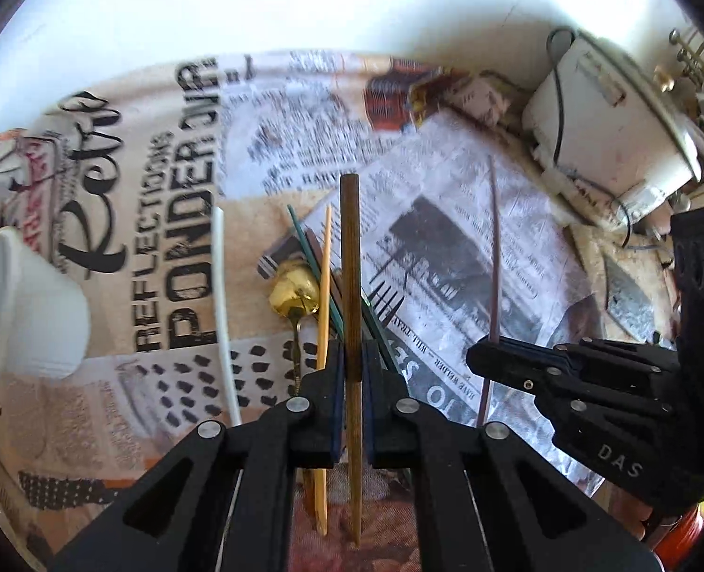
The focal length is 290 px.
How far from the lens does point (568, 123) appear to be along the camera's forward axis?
22.7cm

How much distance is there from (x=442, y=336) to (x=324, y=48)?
312 mm

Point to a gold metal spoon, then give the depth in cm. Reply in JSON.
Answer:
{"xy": [296, 290], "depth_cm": 19.0}

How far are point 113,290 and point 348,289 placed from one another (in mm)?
186

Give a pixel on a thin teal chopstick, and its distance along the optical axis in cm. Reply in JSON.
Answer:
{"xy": [307, 247], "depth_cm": 20.3}

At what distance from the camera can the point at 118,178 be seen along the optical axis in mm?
188

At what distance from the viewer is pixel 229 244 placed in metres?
0.194

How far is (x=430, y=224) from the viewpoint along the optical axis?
0.232 m

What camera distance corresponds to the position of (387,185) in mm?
237

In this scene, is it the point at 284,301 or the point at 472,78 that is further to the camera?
the point at 472,78

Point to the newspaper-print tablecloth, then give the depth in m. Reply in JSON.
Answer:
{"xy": [157, 237], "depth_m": 0.183}

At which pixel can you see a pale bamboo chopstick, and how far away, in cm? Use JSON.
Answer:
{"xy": [325, 294], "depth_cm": 18.6}

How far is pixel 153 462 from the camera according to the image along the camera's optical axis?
13.3 centimetres

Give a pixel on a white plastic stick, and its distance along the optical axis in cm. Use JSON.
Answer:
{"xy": [220, 293], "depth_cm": 18.0}

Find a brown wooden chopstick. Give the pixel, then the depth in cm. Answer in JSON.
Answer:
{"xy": [352, 256], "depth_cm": 10.7}

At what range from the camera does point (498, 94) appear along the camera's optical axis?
0.260m

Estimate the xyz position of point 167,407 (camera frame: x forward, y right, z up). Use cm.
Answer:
(14.9, -12.2, -8.1)

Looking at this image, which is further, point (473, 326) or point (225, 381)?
point (473, 326)

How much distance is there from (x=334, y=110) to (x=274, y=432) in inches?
11.52

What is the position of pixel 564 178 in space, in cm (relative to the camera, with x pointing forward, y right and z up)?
(26.8, 26.5, 13.2)

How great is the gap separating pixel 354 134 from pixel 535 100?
10.91 inches

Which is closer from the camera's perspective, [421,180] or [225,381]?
[225,381]

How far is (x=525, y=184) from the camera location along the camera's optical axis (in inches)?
11.38
